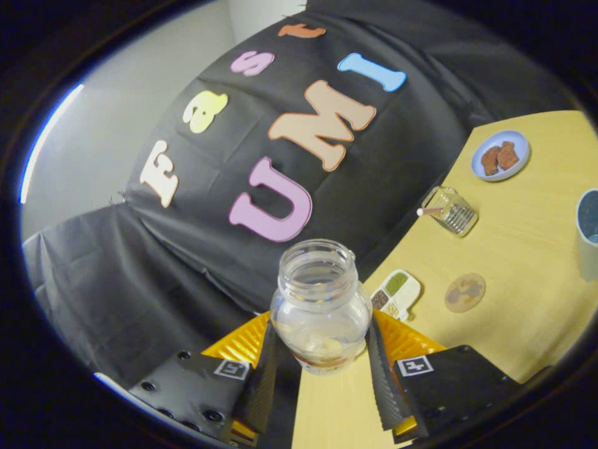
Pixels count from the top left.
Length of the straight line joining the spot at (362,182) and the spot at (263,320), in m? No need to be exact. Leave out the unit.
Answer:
0.65
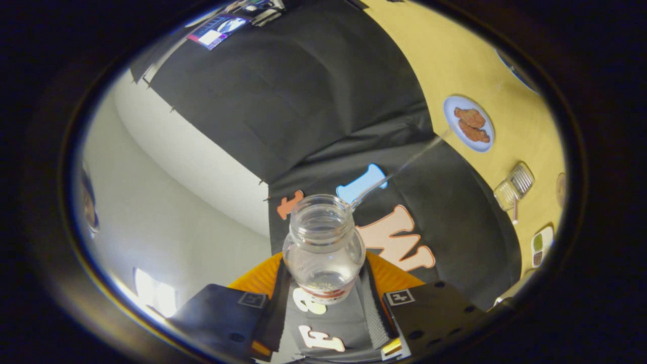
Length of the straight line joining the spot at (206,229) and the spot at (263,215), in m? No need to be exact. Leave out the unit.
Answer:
0.68
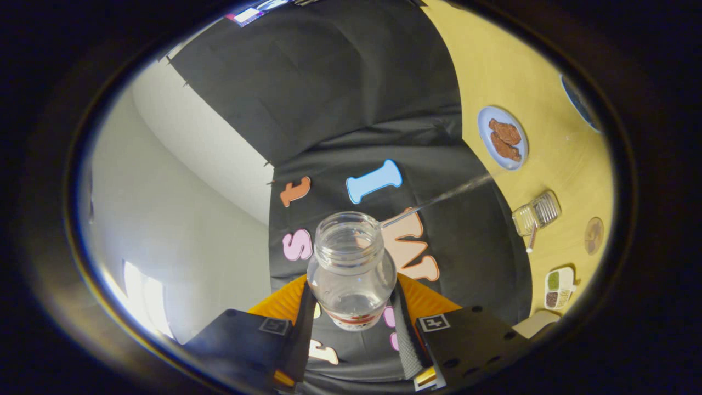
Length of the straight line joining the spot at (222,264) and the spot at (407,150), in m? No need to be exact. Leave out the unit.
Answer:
1.77
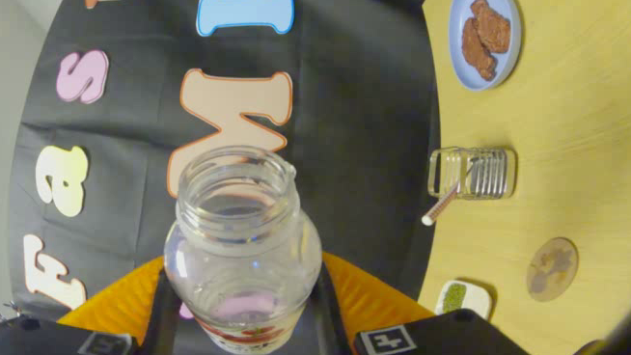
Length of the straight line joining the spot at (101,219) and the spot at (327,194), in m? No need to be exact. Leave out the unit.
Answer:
0.62
